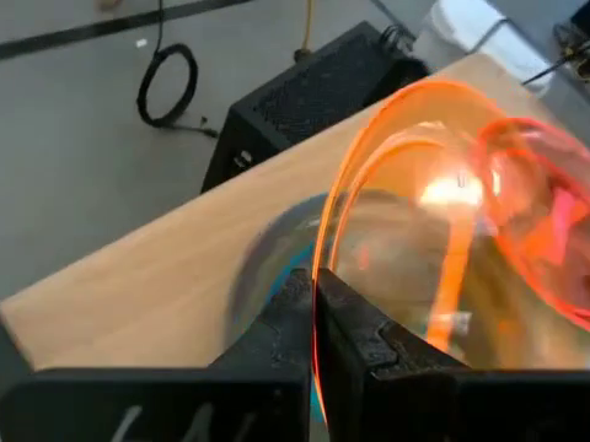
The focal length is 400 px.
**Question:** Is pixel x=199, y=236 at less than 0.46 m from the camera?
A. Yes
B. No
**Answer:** A

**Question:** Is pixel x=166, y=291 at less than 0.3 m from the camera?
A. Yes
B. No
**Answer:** A

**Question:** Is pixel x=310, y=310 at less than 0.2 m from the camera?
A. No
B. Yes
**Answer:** B

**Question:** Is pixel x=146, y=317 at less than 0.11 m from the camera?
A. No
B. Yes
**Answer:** A

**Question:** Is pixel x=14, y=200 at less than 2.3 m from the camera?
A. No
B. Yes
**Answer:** B

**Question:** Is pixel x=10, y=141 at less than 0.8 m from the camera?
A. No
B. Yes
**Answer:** A

